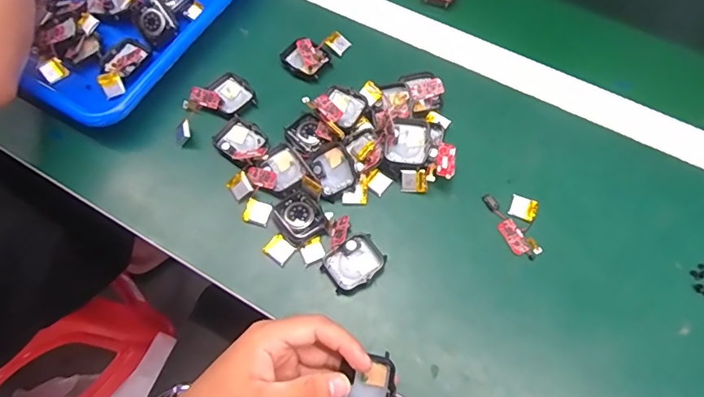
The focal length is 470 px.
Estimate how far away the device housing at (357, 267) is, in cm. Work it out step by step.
Edge pixels: (336, 291), (386, 255)
Physical span ≈ 5.0 cm
Apparent span = √((386 − 336)² + (291 − 255)²) = 62 px
Depth = focal length × physical span / apparent span = 470 × 5.0 / 62 = 37.9 cm
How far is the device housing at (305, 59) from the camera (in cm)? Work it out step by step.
Edge pixels: (283, 51), (318, 78)
Physical span ≈ 4.4 cm
Apparent span = √((318 − 283)² + (78 − 51)²) = 44 px
Depth = focal length × physical span / apparent span = 470 × 4.4 / 44 = 47.0 cm
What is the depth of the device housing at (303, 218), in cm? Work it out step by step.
Edge pixels: (287, 196), (311, 238)
Physical span ≈ 4.1 cm
Apparent span = √((311 − 287)² + (238 − 196)²) = 48 px
Depth = focal length × physical span / apparent span = 470 × 4.1 / 48 = 40.1 cm
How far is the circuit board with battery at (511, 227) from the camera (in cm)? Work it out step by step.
Edge pixels: (485, 194), (534, 259)
Physical span ≈ 6.9 cm
Apparent span = √((534 − 485)² + (259 − 194)²) = 81 px
Depth = focal length × physical span / apparent span = 470 × 6.9 / 81 = 40.0 cm
